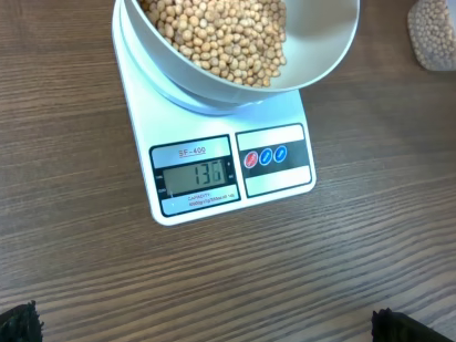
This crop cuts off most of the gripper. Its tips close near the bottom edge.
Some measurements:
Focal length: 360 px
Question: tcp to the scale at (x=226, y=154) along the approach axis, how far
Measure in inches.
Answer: 8.3

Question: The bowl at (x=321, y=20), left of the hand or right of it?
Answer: right

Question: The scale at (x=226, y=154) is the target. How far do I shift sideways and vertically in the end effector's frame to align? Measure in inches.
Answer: right by 0.3 and down by 0.9

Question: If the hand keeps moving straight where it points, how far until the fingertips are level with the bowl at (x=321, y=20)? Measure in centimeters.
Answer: 23.8

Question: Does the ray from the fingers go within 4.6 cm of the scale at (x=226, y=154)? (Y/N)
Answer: Y

